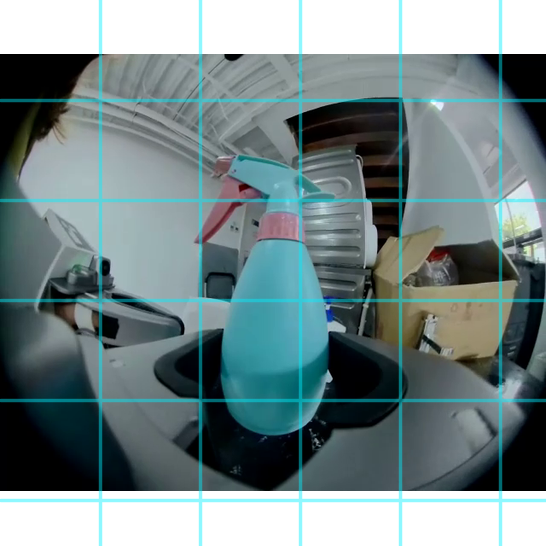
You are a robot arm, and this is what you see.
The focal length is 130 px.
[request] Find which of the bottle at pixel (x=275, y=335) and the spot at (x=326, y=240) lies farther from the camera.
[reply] the spot at (x=326, y=240)
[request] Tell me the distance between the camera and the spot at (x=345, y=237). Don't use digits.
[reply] sixty-two centimetres
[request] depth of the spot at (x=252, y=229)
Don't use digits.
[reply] two hundred fifty-four centimetres
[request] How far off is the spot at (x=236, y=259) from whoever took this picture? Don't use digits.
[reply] two hundred four centimetres
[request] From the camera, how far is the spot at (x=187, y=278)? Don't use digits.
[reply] one hundred fifty-six centimetres
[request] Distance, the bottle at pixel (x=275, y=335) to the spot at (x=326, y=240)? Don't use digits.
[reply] seventy centimetres
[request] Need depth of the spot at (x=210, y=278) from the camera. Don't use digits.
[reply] one hundred sixty-six centimetres
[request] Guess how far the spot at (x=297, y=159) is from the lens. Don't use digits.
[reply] seventy-eight centimetres
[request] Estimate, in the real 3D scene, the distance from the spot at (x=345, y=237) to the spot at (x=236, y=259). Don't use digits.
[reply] one hundred seventy-three centimetres
